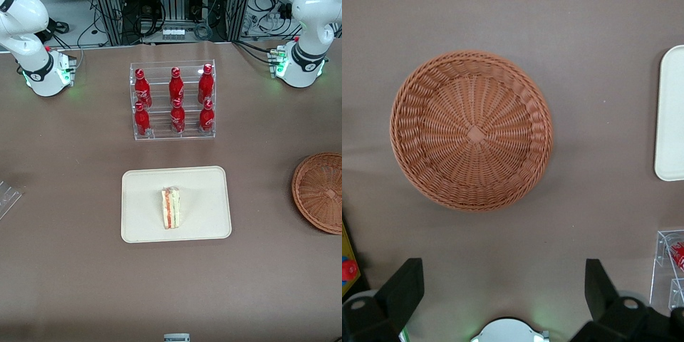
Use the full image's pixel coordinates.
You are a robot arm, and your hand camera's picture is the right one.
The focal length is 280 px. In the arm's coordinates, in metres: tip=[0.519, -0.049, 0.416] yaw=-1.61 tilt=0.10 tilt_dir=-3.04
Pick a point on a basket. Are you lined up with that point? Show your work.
Basket: pixel (472, 129)
Going straight down, the gripper lands at: (516, 147)
Gap right in the image ≈ -0.087 m
Gap up in the image ≈ 0.038 m
Image right, in the arm's axes = (cos(yaw), sin(yaw)) = (cos(-1.61), sin(-1.61)) = (-0.039, -0.999)
Image up, in the arm's axes = (-sin(yaw), cos(yaw)) = (0.999, -0.039)
Move = gap right · image right + gap up · image up = -0.087 · (-0.039, -0.999) + 0.038 · (0.999, -0.039) = (0.041, 0.085) m
New position = tip + move = (0.519, -0.049) + (0.041, 0.085) = (0.560, 0.036) m
Length of the move = √(0.041² + 0.085²) = 0.094 m
Lined up (within 0.02 m)? 0.094 ≥ 0.02, so no
